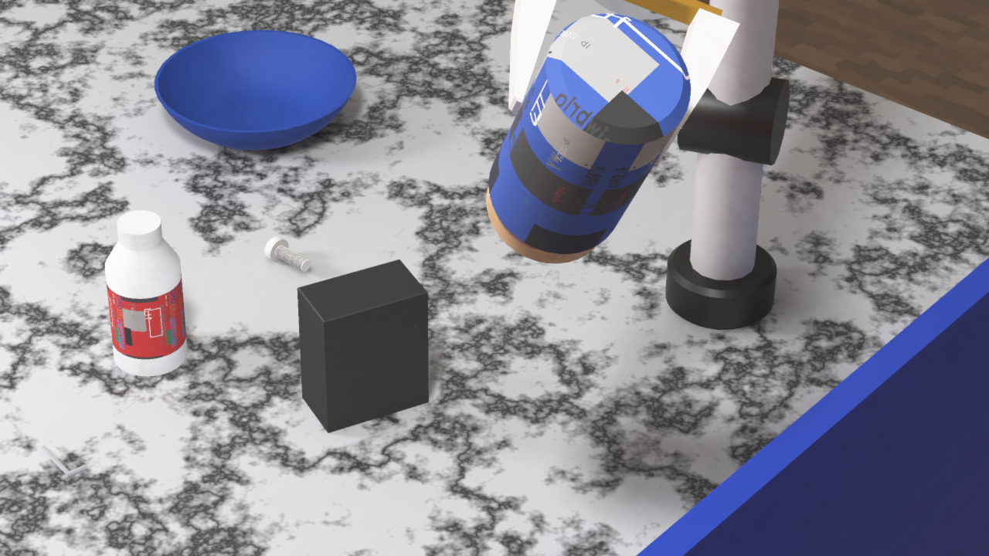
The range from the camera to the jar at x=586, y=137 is 3.9 feet.
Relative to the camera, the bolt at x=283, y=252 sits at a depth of 5.9 feet.
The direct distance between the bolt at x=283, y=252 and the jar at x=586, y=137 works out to 2.2 feet.
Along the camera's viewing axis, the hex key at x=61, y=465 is 5.3 feet out.
